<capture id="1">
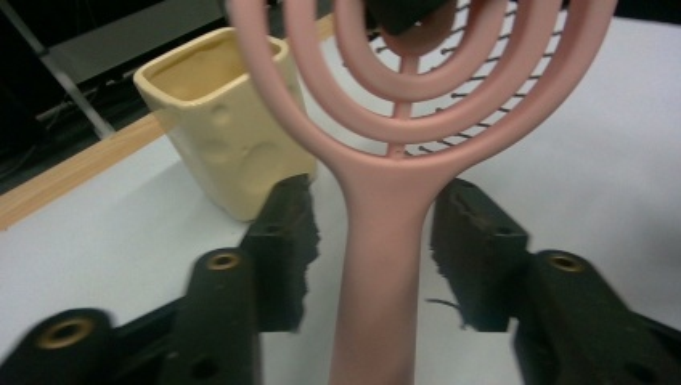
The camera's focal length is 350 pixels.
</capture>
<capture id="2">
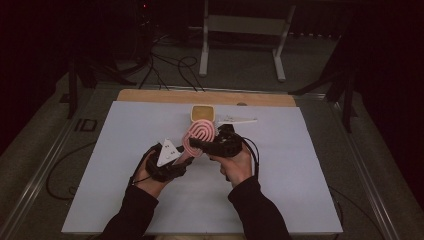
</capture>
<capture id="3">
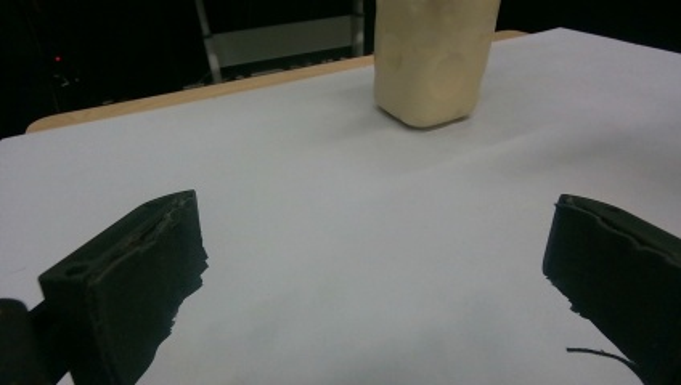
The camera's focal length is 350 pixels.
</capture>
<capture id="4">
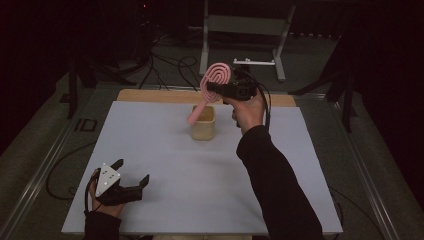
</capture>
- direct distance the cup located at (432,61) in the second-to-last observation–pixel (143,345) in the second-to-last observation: 0.28 m
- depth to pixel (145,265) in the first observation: 0.26 m
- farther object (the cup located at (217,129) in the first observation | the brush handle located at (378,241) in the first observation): The cup
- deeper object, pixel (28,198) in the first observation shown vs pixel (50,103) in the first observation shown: Pixel (50,103) in the first observation shown
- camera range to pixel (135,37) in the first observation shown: 1.45 m
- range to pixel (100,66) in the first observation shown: 1.42 m
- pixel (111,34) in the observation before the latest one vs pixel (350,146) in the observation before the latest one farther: Pixel (111,34) in the observation before the latest one
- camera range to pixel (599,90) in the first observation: 0.32 m
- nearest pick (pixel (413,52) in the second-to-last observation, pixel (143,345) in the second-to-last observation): Pixel (143,345) in the second-to-last observation
